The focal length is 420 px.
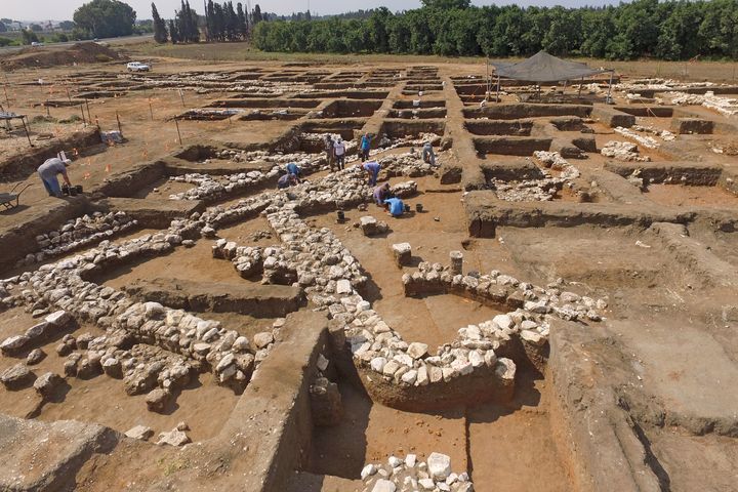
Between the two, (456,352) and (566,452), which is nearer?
(566,452)

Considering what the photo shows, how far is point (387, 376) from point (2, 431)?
4031 mm

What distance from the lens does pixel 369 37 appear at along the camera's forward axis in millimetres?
54906

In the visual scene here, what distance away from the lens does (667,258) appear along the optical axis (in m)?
7.70

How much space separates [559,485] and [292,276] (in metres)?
5.09

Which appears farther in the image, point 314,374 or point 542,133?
point 542,133

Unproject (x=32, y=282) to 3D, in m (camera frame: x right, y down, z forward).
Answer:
(-6.26, 0.68, 7.83)

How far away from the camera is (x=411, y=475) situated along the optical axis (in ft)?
13.8

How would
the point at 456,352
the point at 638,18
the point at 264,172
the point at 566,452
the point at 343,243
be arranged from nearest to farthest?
the point at 566,452 < the point at 456,352 < the point at 343,243 < the point at 264,172 < the point at 638,18

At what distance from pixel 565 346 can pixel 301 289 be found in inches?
159

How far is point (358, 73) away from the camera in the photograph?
35.5m

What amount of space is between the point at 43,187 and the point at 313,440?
1226 centimetres

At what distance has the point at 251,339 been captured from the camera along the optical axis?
21.1 ft

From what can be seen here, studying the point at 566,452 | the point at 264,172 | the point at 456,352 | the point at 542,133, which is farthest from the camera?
the point at 542,133

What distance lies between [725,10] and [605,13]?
9603mm

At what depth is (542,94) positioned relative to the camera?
2375 cm

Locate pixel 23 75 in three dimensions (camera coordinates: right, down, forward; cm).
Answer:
(-3459, -1707, 4209)

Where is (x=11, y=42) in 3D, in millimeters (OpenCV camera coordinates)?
(-66030, -37610, 77812)

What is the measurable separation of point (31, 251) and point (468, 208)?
982cm

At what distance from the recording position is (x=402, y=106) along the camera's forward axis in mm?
21938

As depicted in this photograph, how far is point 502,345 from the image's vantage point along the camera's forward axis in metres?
5.70

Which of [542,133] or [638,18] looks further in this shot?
[638,18]

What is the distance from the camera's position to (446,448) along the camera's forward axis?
486 cm
